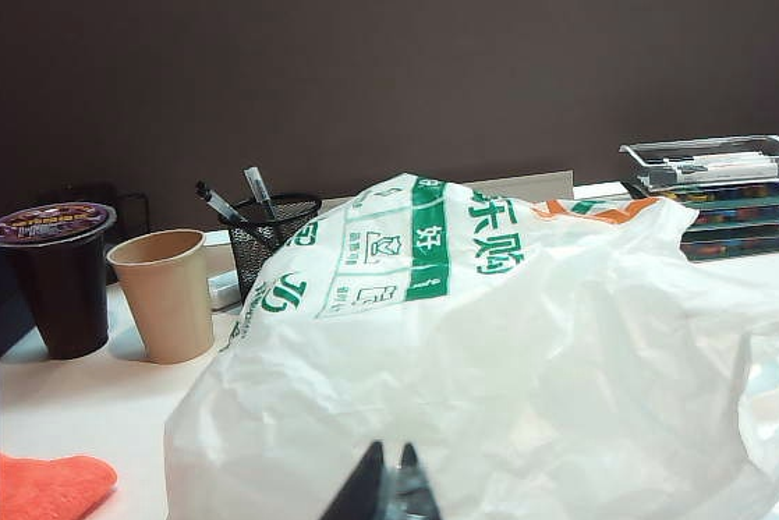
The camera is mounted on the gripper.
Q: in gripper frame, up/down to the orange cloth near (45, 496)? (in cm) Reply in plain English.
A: Estimate: 22.7 centimetres down.
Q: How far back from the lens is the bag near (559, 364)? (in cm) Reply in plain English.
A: Around 28.4 centimetres.
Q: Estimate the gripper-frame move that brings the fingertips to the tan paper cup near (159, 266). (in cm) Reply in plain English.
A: It's 21.6 centimetres left, 19.0 centimetres down and 33.5 centimetres forward.
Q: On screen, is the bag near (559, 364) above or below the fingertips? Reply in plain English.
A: The bag near (559, 364) appears above the fingertips in the image.
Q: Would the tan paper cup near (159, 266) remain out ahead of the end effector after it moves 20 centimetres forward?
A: Yes
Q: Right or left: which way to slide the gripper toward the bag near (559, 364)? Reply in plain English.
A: Right for the bag near (559, 364).
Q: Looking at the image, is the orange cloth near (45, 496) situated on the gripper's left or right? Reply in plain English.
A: Left, that's it.
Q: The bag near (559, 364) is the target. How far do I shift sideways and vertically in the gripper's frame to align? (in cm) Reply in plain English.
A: The alignment correction needed for the bag near (559, 364) in the tool frame is 5.6 centimetres right and 11.7 centimetres down.
